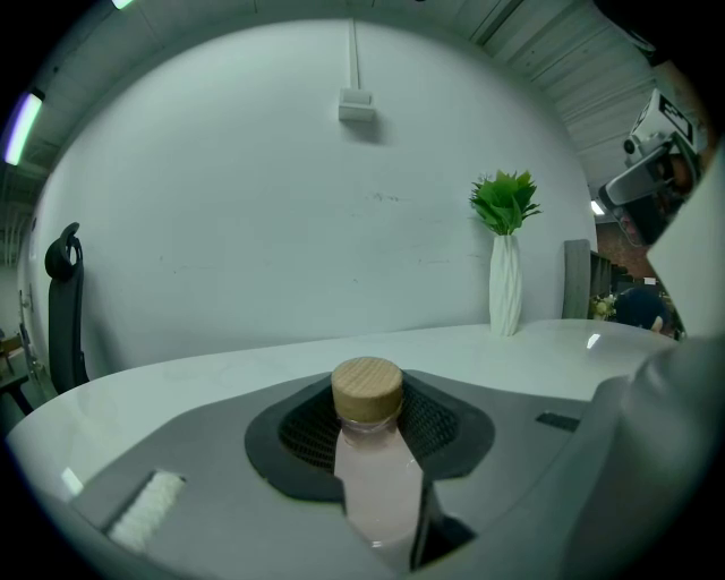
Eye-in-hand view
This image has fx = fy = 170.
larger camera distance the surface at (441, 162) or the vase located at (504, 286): the surface at (441, 162)
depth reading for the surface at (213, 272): 12.1in
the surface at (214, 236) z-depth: 11.8in
